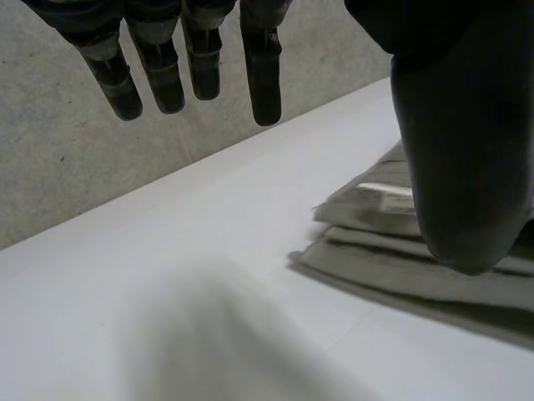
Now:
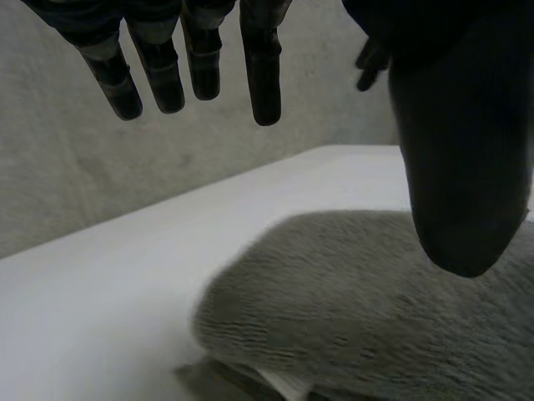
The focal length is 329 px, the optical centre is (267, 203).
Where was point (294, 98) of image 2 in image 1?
[360, 27]
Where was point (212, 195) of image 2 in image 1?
[291, 129]
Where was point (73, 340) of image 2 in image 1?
[223, 234]
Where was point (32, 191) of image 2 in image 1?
[142, 135]
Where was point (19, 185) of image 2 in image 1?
[132, 129]
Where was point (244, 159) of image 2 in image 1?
[314, 95]
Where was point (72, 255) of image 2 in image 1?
[185, 184]
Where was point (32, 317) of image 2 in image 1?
[180, 224]
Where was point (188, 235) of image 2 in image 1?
[283, 160]
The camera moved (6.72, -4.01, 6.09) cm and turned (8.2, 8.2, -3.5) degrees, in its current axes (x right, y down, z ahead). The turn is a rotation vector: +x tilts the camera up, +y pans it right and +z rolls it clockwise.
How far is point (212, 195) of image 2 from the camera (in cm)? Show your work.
Match in image 1: (291, 129)
Lens distortion: small
Corrected for the turn = (291, 129) rotated by (-8.2, -8.2, 3.5) degrees = (247, 177)
Parallax in x = 247 - 212 = 35 px
Pixels from centre = 247 - 267 = -20 px
Depth = (focal length · move right - pixels from centre · move ahead) / parallax = (329 · 6.72 - (-20) · 6.09) / 35 = (2210.88 - (-121.8)) / 35 = 2332.68 / 35 = 66.6 cm
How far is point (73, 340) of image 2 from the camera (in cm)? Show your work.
Match in image 1: (223, 234)
Lens distortion: small
Corrected for the turn = (223, 234) rotated by (-8.2, -8.2, 3.5) degrees = (169, 280)
Parallax in x = 169 - 73 = 96 px
Pixels from centre = 169 - 267 = -98 px
Depth = (focal length · move right - pixels from centre · move ahead) / parallax = (329 · 6.72 - (-98) · 6.09) / 96 = (2210.88 - (-596.82)) / 96 = 2807.7 / 96 = 29.2 cm
